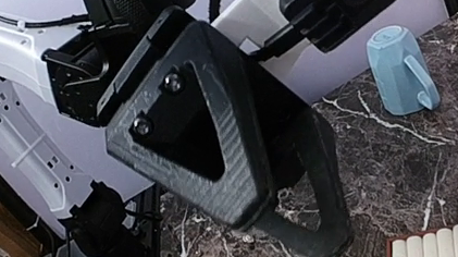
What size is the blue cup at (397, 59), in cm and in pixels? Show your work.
True size ≈ 12.5 cm
Edges: (386, 27), (415, 112)
Size in the image = √((415 - 386)² + (112 - 27)²) = 90 px
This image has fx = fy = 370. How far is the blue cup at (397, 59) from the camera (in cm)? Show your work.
Depth = focal length · true size / size in the image = 370 · 12.5 / 90 = 51.4 cm
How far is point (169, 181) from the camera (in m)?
0.119
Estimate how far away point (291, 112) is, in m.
0.187
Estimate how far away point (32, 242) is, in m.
0.689
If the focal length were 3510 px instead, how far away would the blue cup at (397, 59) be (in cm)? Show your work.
Depth = focal length · true size / size in the image = 3510 · 12.5 / 90 = 487.5 cm
